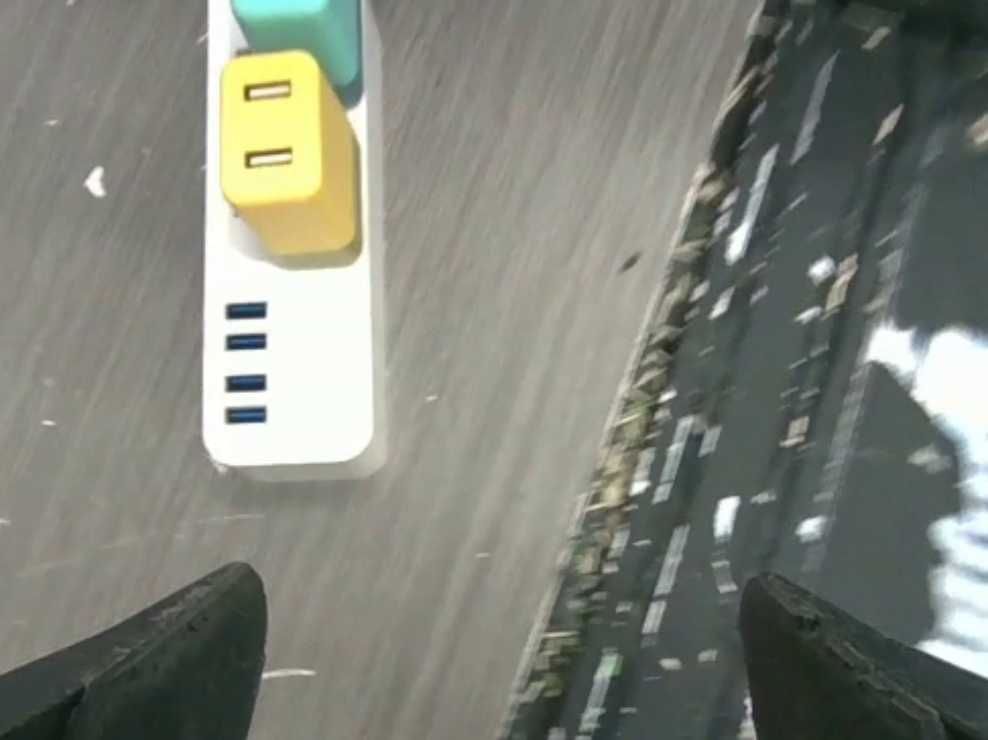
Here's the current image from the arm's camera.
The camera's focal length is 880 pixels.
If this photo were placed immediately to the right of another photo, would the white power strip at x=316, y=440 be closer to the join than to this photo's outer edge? Yes
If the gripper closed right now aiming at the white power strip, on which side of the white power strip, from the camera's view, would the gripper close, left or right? Right
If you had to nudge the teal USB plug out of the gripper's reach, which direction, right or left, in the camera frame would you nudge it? Left
